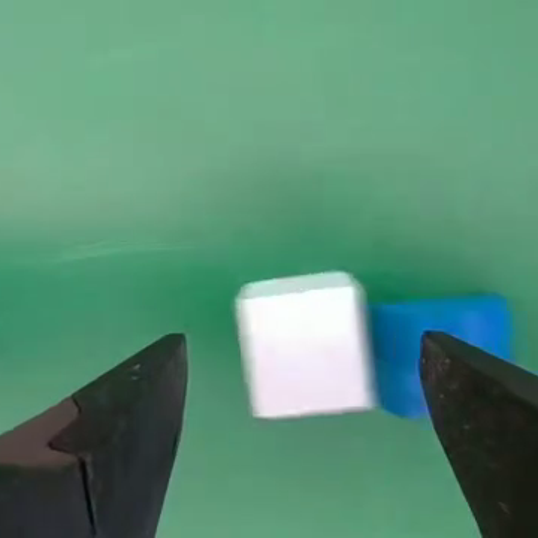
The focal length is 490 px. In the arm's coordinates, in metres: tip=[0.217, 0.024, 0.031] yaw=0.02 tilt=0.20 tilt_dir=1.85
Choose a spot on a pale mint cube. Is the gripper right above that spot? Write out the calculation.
Pale mint cube: at (301, 344)
Where the gripper would land: (299, 347)
Offset right in the image ≈ 0.000 m
Offset up in the image ≈ 0.001 m
Image right, in the arm's axes = (cos(yaw), sin(yaw)) = (cos(0.02), sin(0.02)) = (1.000, 0.020)
Image up, in the arm's axes = (-sin(yaw), cos(yaw)) = (-0.020, 1.000)
Move = offset right × image right + offset up × image up = 0.000 × (1.000, 0.020) + 0.001 × (-0.020, 1.000) = (0.000, 0.001) m
Goal = tip + move = (0.217, 0.024) + (0.000, 0.001) = (0.217, 0.025) m
Length of the move = √(0.000² + 0.001²) = 0.001 m
Lined up (within 0.02 m)? 0.001 < 0.02, so yes
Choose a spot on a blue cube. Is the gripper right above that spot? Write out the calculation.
Blue cube: at (404, 339)
Where the gripper would land: (299, 347)
Offset right in the image ≈ 0.028 m
Offset up in the image ≈ -0.001 m
Image right, in the arm's axes = (cos(yaw), sin(yaw)) = (cos(0.02), sin(0.02)) = (1.000, 0.020)
Image up, in the arm's axes = (-sin(yaw), cos(yaw)) = (-0.020, 1.000)
Move = offset right × image right + offset up × image up = 0.028 × (1.000, 0.020) + (-0.001) × (-0.020, 1.000) = (0.028, 0.000) m
Goal = tip + move = (0.217, 0.024) + (0.028, 0.000) = (0.245, 0.024) m
Length of the move = √(0.028² + 0.000²) = 0.028 m
Lined up (within 0.02 m)? 0.028 ≥ 0.02, so no
